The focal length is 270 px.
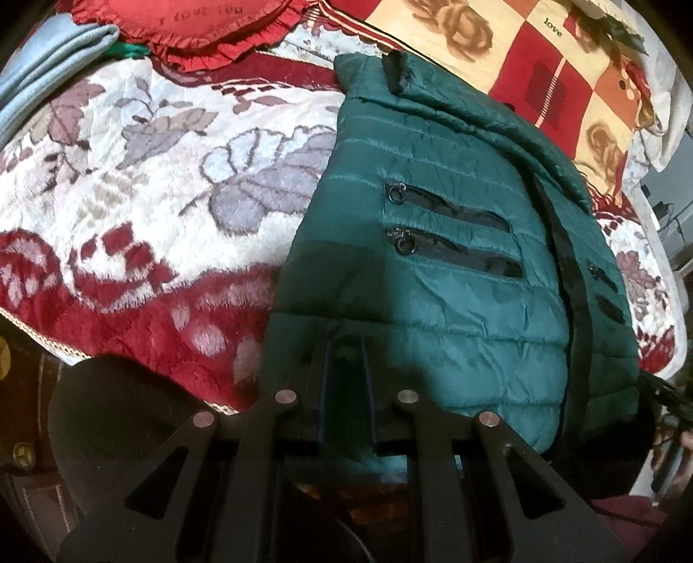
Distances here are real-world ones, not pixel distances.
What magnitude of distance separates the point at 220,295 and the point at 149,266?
0.063 m

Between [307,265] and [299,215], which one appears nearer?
[307,265]

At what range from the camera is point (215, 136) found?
8.33 inches

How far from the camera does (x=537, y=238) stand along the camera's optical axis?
0.610ft

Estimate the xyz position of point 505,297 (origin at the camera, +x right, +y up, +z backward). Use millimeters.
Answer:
(106, -9, -152)

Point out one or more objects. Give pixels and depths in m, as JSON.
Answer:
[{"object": "blanket", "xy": [129, 182], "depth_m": 0.176}]

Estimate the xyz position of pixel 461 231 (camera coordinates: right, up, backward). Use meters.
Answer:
(0.084, 0.037, -0.173)

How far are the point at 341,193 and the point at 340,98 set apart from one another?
21.5cm

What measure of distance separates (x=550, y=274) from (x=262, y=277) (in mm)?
215

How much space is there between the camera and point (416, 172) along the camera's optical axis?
0.190 meters

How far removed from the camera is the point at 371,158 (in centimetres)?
18.4

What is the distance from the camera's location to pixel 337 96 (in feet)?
0.933

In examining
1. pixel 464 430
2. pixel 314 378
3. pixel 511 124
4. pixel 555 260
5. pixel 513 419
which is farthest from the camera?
pixel 511 124

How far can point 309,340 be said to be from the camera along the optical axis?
12.7cm

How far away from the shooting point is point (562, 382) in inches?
5.37

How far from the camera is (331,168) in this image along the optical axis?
0.174 meters

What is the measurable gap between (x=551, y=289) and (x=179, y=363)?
0.271 m

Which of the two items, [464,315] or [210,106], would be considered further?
[210,106]
